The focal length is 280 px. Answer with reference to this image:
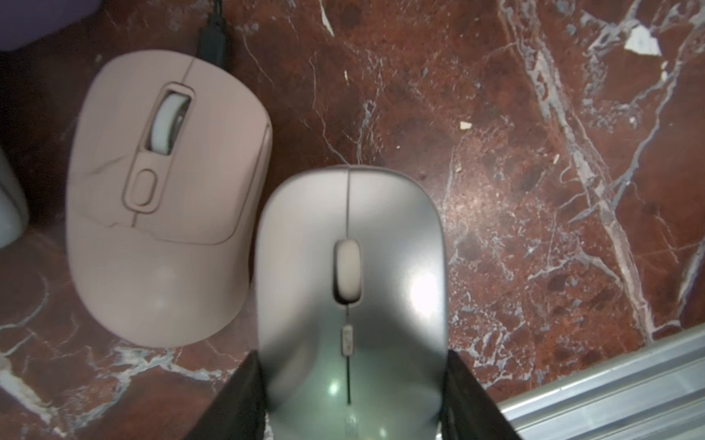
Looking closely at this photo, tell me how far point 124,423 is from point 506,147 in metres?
0.229

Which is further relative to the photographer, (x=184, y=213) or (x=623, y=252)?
(x=623, y=252)

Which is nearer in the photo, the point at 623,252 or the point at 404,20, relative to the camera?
the point at 404,20

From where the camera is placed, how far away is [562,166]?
0.411ft

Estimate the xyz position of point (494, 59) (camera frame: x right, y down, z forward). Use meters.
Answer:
(0.058, -0.061, 0.111)

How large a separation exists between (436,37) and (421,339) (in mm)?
103

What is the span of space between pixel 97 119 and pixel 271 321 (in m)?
0.079

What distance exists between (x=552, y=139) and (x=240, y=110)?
5.07 inches

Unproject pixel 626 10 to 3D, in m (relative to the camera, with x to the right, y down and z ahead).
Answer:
(0.110, -0.079, 0.108)

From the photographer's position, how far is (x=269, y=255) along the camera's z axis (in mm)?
79

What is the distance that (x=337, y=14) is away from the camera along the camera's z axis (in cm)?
10.3

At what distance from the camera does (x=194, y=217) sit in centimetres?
8.8

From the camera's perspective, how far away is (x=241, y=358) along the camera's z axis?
5.68 inches

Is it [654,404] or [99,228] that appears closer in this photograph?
[99,228]

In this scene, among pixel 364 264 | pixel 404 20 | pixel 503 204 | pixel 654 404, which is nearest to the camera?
pixel 364 264

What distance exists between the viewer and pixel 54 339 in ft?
0.442

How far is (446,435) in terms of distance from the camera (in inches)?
3.36

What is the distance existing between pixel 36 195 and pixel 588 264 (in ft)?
0.825

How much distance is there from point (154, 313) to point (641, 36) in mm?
212

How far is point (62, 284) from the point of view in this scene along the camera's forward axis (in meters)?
0.127

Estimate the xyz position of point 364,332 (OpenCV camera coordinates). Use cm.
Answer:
(0.3, 2.8, 7.7)

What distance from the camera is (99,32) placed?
9.9cm

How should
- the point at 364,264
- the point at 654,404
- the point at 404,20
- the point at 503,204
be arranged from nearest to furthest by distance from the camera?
the point at 364,264 < the point at 404,20 < the point at 503,204 < the point at 654,404
